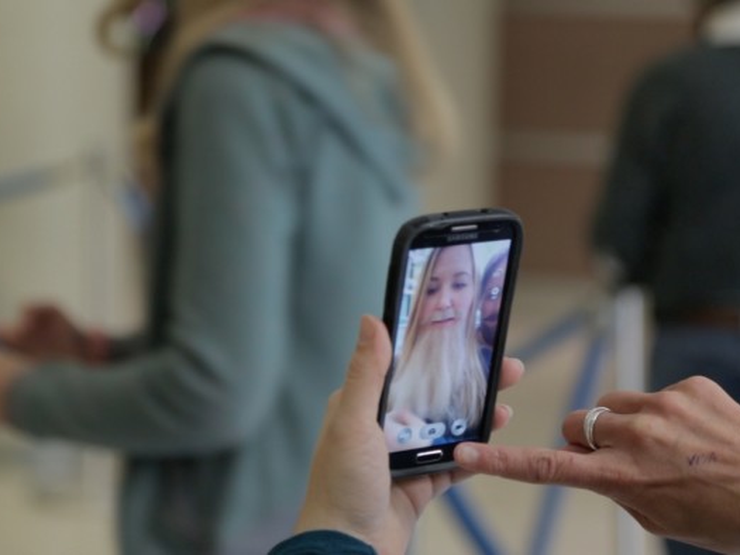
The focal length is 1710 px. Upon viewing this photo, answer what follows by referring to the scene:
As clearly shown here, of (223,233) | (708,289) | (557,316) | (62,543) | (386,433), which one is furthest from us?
(557,316)

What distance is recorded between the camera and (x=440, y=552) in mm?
4572

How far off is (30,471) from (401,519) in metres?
4.51

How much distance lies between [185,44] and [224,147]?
161mm

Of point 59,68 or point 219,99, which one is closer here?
point 219,99

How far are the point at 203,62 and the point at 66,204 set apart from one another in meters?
3.96

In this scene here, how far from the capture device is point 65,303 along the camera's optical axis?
578 centimetres

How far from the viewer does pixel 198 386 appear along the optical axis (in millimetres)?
1742

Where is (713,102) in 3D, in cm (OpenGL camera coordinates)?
(63, 32, -313)

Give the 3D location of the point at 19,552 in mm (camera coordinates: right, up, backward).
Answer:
(-953, -748, -4666)

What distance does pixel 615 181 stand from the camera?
131 inches

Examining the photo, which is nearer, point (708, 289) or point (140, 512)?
point (140, 512)

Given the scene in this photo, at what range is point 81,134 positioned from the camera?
5.75 m

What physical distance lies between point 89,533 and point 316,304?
323cm

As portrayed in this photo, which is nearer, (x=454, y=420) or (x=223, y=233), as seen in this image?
(x=454, y=420)

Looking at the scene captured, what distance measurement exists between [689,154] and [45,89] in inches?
118

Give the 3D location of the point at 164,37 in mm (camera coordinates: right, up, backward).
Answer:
(-296, 346, -2471)

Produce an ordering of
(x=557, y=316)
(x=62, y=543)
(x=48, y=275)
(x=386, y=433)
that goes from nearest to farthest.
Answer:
1. (x=386, y=433)
2. (x=62, y=543)
3. (x=48, y=275)
4. (x=557, y=316)

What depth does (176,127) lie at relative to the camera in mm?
1775

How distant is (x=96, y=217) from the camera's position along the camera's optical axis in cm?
550

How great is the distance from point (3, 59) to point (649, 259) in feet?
9.57

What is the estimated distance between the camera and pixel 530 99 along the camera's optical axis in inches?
357

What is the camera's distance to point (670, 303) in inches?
126
